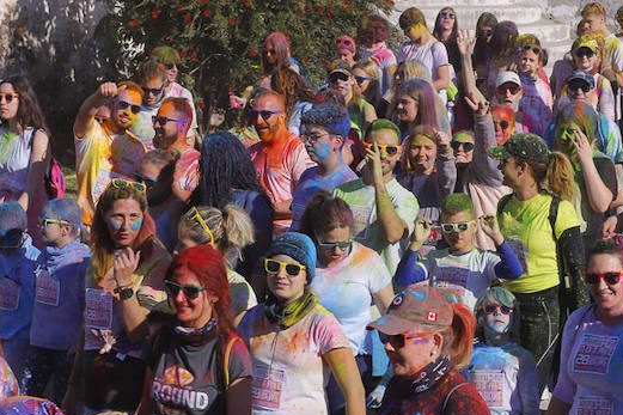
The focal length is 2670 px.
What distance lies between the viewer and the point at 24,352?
43.0 feet

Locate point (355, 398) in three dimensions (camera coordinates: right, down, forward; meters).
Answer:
(0.17, 0.72, 10.14)

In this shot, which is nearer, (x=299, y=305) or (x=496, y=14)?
(x=299, y=305)

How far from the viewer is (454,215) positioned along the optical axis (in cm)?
1258

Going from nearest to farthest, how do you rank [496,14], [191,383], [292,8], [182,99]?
[191,383], [182,99], [292,8], [496,14]

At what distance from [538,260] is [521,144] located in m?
0.74

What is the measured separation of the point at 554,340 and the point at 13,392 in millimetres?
3553

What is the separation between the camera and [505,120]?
56.8 feet

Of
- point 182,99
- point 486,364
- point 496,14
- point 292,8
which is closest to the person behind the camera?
point 486,364

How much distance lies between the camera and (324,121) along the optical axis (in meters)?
14.5

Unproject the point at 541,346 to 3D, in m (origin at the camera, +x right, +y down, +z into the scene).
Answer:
(1.12, 0.68, 13.02)

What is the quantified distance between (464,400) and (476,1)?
88.6ft

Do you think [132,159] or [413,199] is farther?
[132,159]

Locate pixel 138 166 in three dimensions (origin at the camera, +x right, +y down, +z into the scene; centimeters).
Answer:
(-98, -23, 1506)

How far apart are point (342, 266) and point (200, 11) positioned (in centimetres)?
1366

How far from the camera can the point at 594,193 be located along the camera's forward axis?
1505 centimetres

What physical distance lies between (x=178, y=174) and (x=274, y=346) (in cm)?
452

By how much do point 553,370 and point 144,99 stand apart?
5.43 meters

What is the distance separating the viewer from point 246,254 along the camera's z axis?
13721 millimetres

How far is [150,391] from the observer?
1001cm

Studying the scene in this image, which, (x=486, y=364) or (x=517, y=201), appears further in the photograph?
(x=517, y=201)

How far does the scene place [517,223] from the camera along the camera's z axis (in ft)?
44.3

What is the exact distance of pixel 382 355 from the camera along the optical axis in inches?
507
